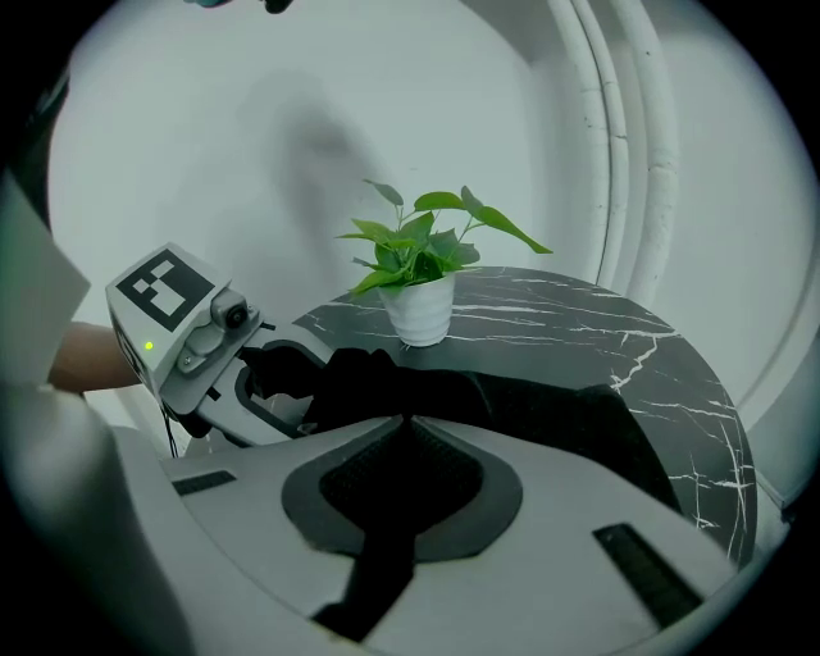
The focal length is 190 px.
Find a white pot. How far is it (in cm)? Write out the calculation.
Pixel: (419, 310)
Edge pixels: (391, 320), (451, 307)
Span in the image = √((451 − 391)² + (320 − 307)²) = 61 px
True span ≈ 7.9 cm
Depth = focal length × true span / span in the image = 190 × 7.9 / 61 = 24.6 cm
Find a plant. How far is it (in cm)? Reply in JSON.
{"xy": [414, 242], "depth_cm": 18.4}
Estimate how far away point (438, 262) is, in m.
0.20
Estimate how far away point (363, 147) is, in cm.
37.4
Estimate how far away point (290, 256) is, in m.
0.42
